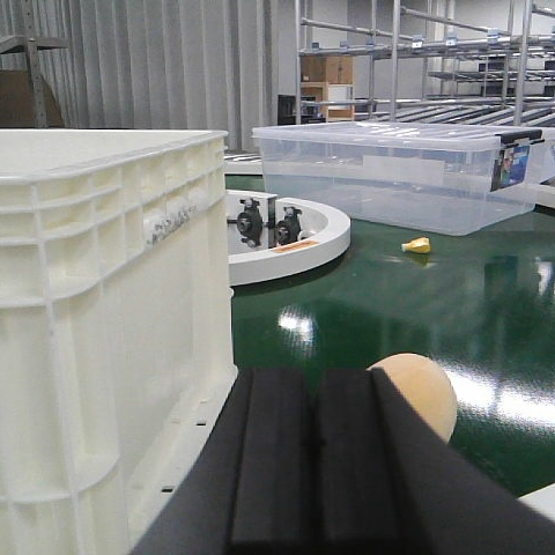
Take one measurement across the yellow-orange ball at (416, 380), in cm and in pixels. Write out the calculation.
Actual span ~ 6.1 cm
Edges: (392, 356), (455, 417)
Span in pixels = sqrt((455 - 392)**2 + (417 - 356)**2) = 88 px
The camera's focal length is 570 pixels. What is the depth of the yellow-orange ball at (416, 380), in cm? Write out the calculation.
Distance = focal length * actual span / span in pixels = 570 * 6.1 / 88 = 39.5 cm
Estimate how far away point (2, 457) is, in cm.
26.2
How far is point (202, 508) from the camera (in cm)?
7.6
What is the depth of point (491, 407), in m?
0.488
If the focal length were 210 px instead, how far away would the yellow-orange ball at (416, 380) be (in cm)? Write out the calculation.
Distance = focal length * actual span / span in pixels = 210 * 6.1 / 88 = 14.6 cm
